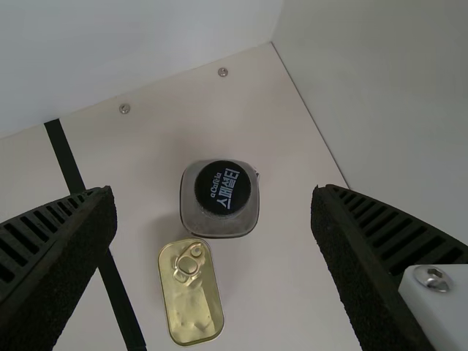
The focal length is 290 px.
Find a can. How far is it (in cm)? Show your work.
Position in the image: (191, 294)
Endpoints: (163, 297), (216, 286)
Apparent size = sqrt((216 - 163)**2 + (297 - 286)**2) = 54 px
True size ~ 5.4 cm
Depth = focal length * true size / apparent size = 290 * 5.4 / 54 = 29.0 cm
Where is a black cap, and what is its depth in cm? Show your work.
Position in the image: (223, 188)
Endpoints: (194, 188), (250, 188)
Apparent size = 250 - 194 = 56 px
True size ~ 3.7 cm
Depth = focal length * true size / apparent size = 290 * 3.7 / 56 = 19.2 cm
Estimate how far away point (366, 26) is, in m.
0.250
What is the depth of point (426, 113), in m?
0.231
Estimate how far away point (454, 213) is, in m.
0.246
